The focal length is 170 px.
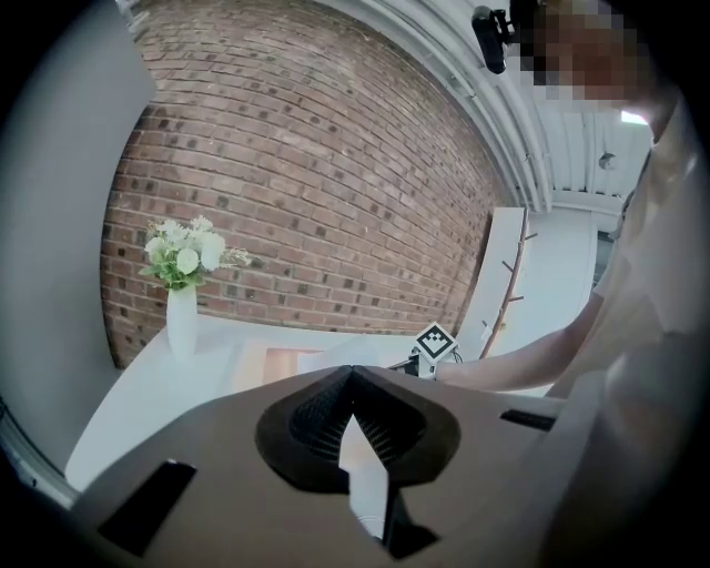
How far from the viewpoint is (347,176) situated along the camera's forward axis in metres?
0.61

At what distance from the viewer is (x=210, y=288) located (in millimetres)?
494

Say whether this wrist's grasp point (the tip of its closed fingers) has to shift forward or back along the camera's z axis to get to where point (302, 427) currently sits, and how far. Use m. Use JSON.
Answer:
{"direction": "back", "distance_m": 0.051}

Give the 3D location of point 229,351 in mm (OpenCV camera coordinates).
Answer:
(-349, 189, 394)

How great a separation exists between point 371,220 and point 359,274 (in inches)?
9.82

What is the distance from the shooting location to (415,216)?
822mm

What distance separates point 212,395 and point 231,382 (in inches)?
2.25

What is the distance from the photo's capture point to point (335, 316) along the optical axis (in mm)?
758

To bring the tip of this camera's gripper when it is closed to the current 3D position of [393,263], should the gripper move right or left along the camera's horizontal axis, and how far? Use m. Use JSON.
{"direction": "right", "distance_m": 0.199}

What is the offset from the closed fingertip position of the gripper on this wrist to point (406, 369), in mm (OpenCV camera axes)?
(94, 108, 179)

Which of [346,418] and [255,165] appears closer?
[346,418]

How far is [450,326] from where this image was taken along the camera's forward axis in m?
1.30

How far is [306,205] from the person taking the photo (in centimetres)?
57.8

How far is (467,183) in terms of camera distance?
97.9cm

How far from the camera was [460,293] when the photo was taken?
1.24m

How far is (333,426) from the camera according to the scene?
0.08 metres

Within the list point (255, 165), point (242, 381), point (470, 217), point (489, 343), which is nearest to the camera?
point (242, 381)

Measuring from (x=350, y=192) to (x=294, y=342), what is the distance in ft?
2.05

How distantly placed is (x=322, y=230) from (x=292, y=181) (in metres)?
0.21

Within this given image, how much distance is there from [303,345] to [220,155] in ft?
2.39

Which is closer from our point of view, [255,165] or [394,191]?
[255,165]

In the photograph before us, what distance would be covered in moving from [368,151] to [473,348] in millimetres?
1499

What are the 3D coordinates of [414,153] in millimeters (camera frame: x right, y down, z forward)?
(326, -691, 721)

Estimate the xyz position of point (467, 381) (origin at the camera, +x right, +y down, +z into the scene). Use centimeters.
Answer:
(20.2, 17.0, 23.6)

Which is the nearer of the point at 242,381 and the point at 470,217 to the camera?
the point at 242,381

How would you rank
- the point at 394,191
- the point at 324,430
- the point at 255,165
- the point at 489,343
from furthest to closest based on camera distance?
the point at 489,343 > the point at 394,191 > the point at 255,165 > the point at 324,430

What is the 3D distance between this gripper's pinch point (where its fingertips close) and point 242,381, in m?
0.30
